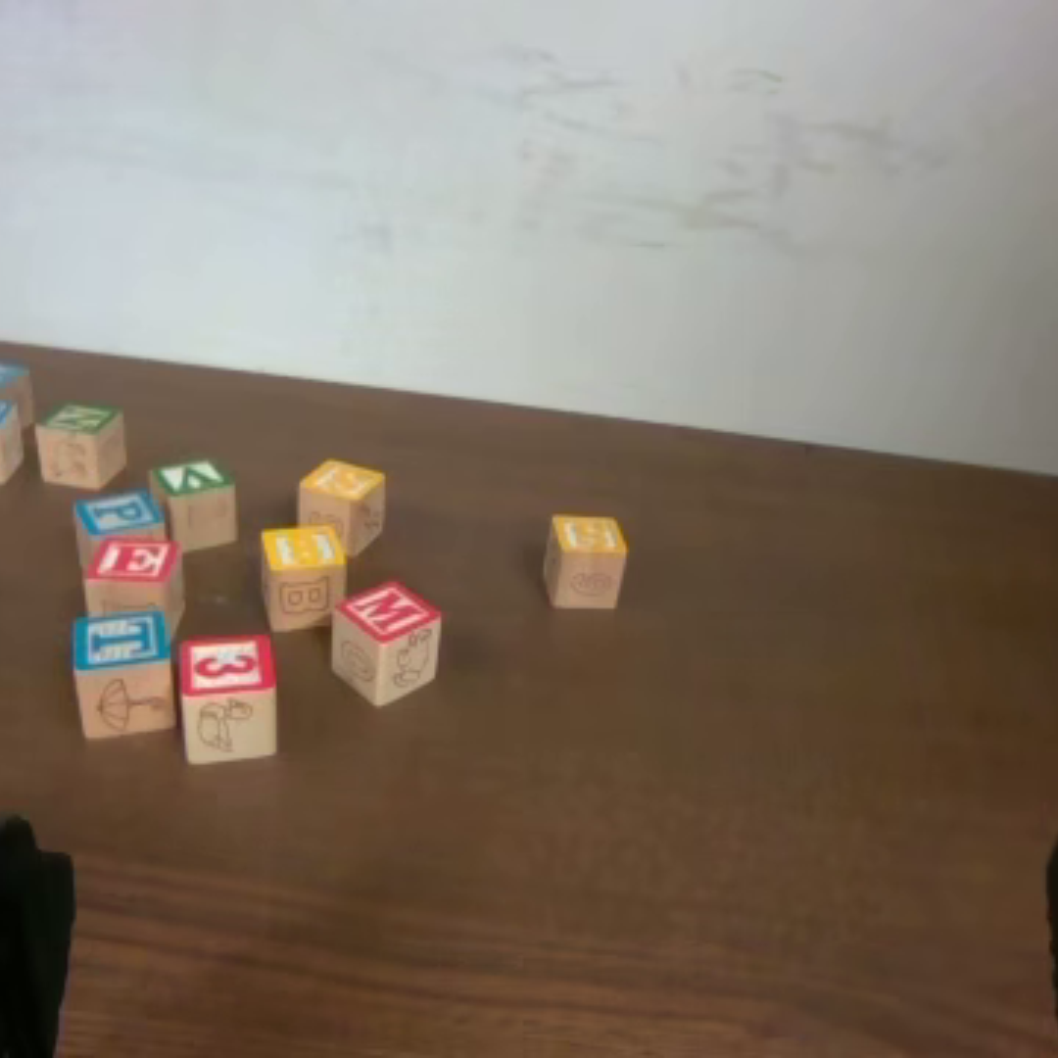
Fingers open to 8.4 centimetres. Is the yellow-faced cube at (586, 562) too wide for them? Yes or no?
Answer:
no
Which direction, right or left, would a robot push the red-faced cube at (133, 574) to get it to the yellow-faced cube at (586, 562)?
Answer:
right
